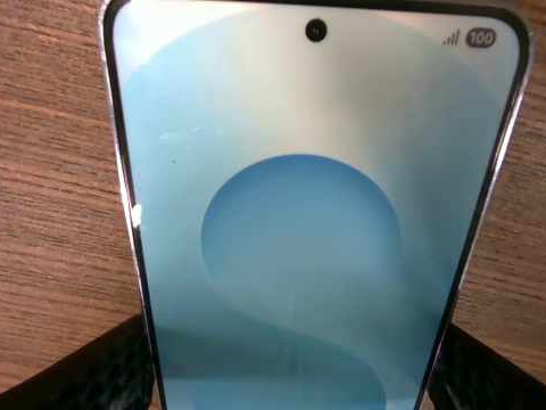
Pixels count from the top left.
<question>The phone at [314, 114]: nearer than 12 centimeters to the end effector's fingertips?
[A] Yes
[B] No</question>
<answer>A</answer>
